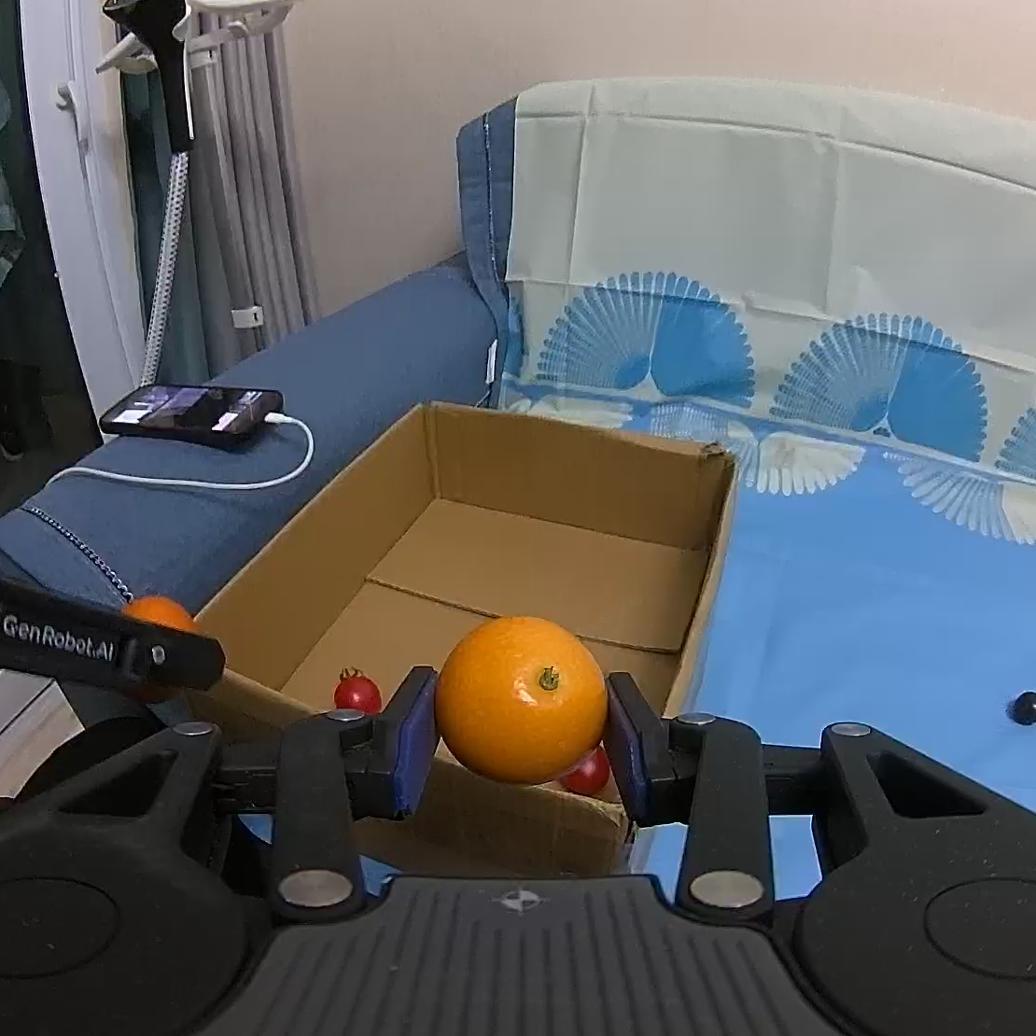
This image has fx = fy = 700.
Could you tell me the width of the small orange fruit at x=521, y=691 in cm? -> 3 centimeters
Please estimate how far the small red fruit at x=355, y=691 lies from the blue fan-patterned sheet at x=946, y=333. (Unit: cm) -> 73 centimeters
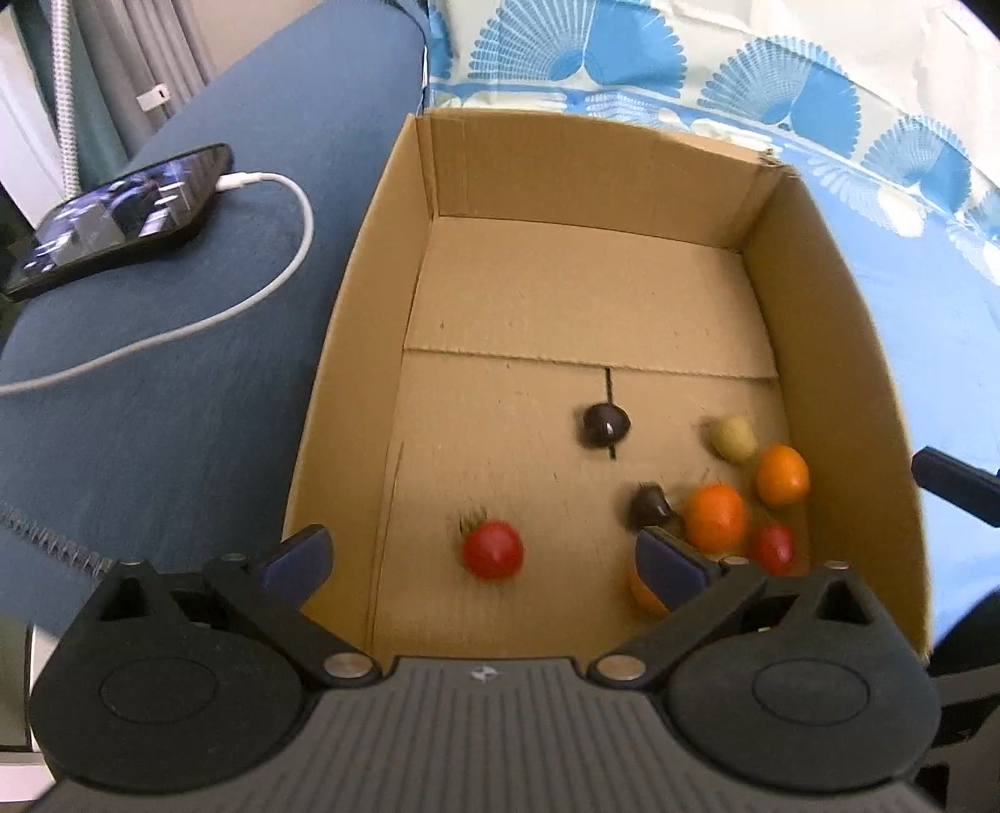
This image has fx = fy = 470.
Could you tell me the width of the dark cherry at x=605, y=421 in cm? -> 3 centimeters
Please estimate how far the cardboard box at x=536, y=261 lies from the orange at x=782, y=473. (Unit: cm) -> 23 centimeters
